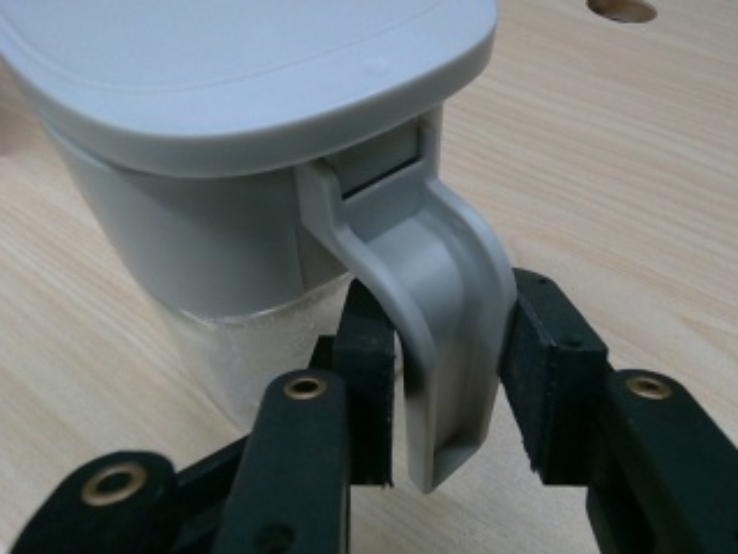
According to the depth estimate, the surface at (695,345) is 171 mm from the camera.
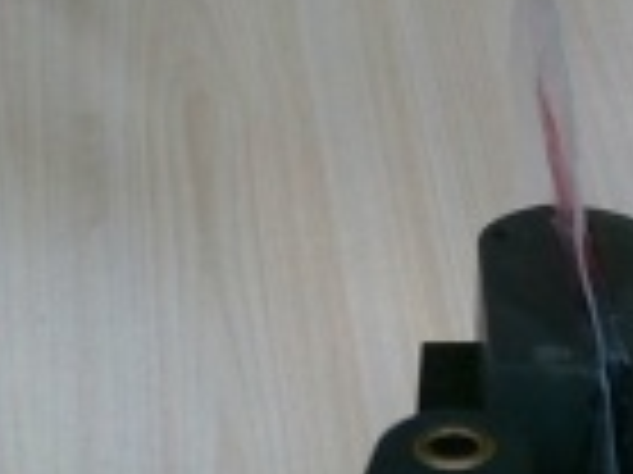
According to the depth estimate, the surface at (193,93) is 318 mm from the camera.
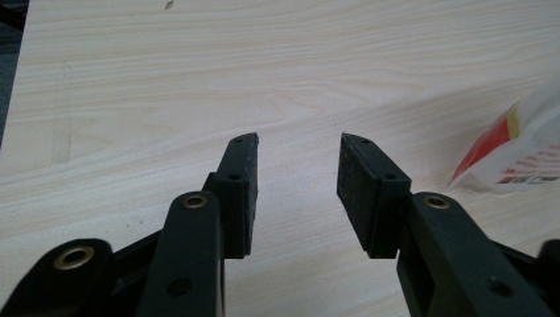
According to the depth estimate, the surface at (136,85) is 206 mm from the camera.
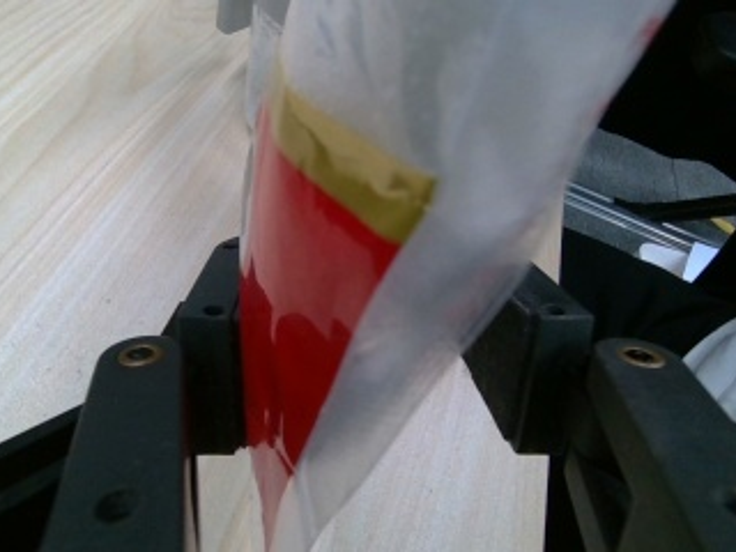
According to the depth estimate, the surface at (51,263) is 190 mm from the camera.
